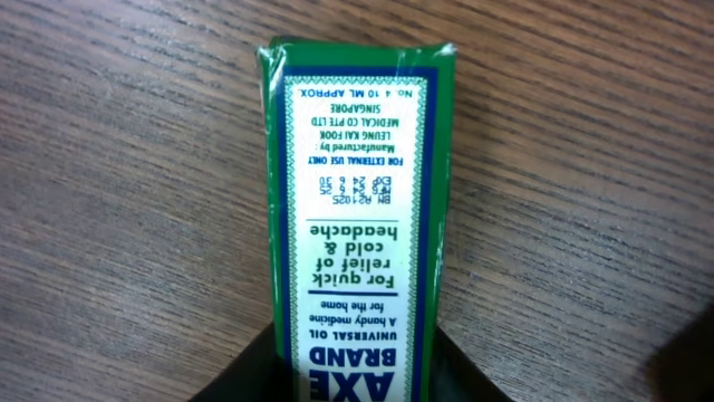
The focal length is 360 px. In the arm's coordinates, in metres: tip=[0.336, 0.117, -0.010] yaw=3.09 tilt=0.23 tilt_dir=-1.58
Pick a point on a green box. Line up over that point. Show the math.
Green box: pixel (359, 178)
Going straight down, the gripper lands at: (353, 327)
Gap right in the picture ≈ 0.002 m
Gap up in the picture ≈ 0.044 m
Picture right, in the arm's axes = (cos(yaw), sin(yaw)) = (cos(3.09), sin(3.09)) = (-0.999, 0.052)
Picture up, in the arm's axes = (-sin(yaw), cos(yaw)) = (-0.052, -0.999)
Move = gap right · picture right + gap up · picture up = 0.002 · (-0.999, 0.052) + 0.044 · (-0.052, -0.999) = (-0.004, -0.044) m
Goal = tip + move = (0.336, 0.117) + (-0.004, -0.044) = (0.332, 0.073) m
Length of the move = √((-0.004)² + (-0.044)²) = 0.044 m
Lined up to begin with (within 0.02 m)? 0.044 ≥ 0.02, so no
